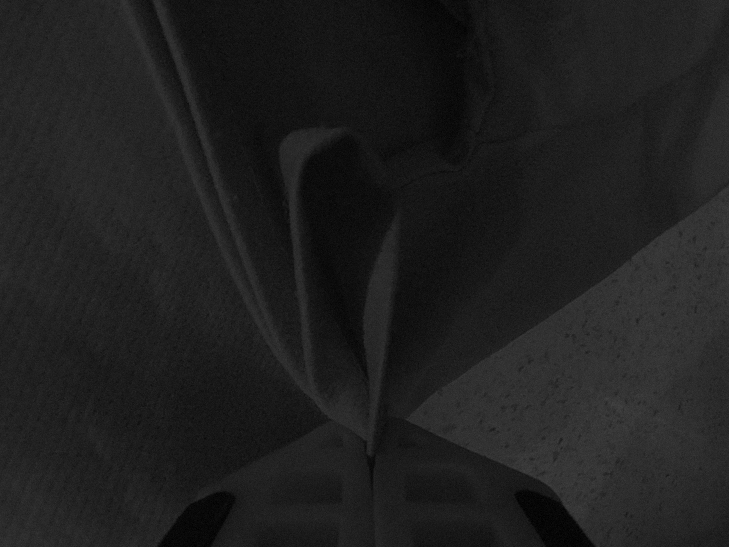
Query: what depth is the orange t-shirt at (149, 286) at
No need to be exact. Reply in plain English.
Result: The orange t-shirt at (149, 286) is at a depth of 10 centimeters.
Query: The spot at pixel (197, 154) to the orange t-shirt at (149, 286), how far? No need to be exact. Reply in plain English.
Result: The segment joining the spot at pixel (197, 154) and the orange t-shirt at (149, 286) has a length of 3 centimeters.
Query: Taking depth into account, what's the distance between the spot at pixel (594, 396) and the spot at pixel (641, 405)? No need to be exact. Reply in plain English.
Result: The distance of the spot at pixel (594, 396) from the spot at pixel (641, 405) is about 5 centimeters.
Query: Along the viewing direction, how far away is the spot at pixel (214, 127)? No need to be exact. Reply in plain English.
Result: Judging by eye, the spot at pixel (214, 127) is 9 centimeters from the camera.
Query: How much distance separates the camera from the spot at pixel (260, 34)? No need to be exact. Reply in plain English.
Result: The spot at pixel (260, 34) appears at a camera distance of 10 centimeters.
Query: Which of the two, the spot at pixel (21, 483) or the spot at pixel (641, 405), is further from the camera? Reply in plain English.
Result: Comparing the spot at pixel (21, 483) with the spot at pixel (641, 405), the object at greater depth is the spot at pixel (641, 405).
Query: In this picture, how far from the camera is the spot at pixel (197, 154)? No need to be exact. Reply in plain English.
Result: From the lens, the spot at pixel (197, 154) is about 9 centimeters away.
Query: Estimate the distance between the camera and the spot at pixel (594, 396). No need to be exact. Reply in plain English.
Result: The range from the camera to the spot at pixel (594, 396) is 20 centimeters.
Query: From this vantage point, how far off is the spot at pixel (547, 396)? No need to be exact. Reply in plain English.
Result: The camera sees the spot at pixel (547, 396) at a depth of 18 centimeters.
